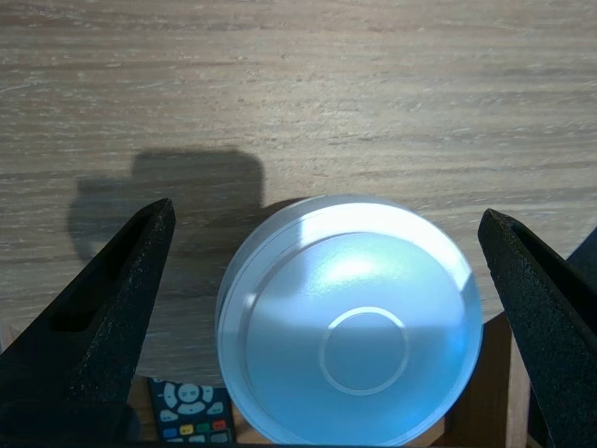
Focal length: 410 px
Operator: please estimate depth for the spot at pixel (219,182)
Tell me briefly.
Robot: That's 154 mm.
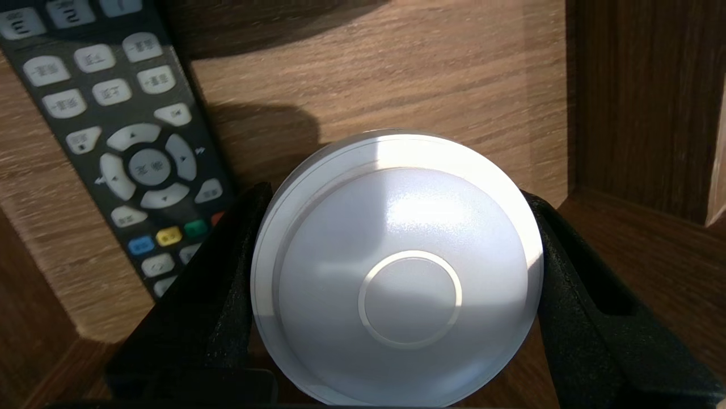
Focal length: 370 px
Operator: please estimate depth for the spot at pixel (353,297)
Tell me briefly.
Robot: That's 87 mm.
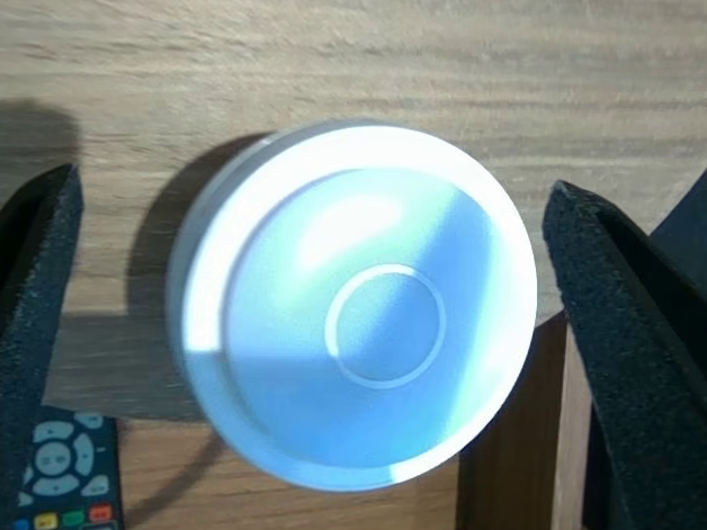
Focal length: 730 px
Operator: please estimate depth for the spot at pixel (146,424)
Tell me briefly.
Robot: That's 299 mm.
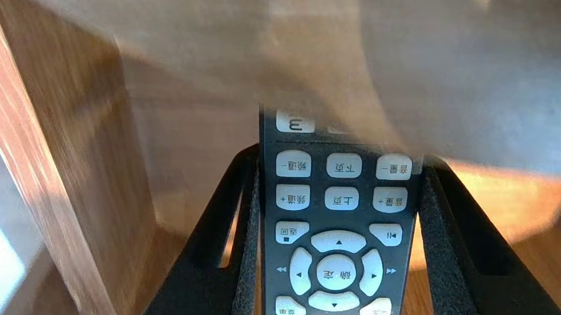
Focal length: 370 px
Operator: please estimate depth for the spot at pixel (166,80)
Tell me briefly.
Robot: That's 166 mm.
